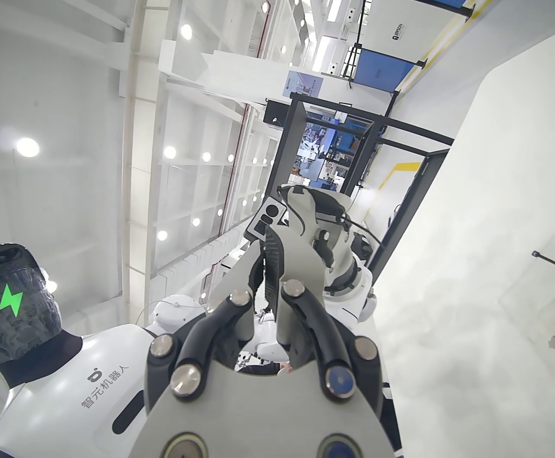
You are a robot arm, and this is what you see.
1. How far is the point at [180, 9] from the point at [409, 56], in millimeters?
Close to 3331 millimeters.
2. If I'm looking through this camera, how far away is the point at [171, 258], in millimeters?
Roughly 4190 millimeters.
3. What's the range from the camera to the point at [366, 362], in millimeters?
Roughly 66 millimeters.
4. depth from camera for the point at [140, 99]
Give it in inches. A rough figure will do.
Estimated at 99 inches.
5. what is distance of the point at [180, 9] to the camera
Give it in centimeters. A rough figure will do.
251 centimeters or so.
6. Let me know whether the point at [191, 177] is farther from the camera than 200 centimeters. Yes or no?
Yes
